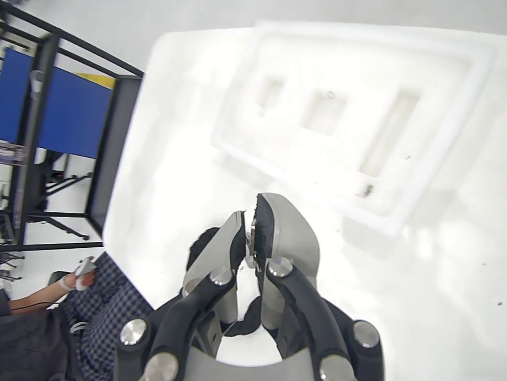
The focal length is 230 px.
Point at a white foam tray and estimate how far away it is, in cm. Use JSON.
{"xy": [351, 114], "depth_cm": 27.3}
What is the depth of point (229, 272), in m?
0.087
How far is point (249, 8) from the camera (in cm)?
115.2
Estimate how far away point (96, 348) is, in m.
0.732
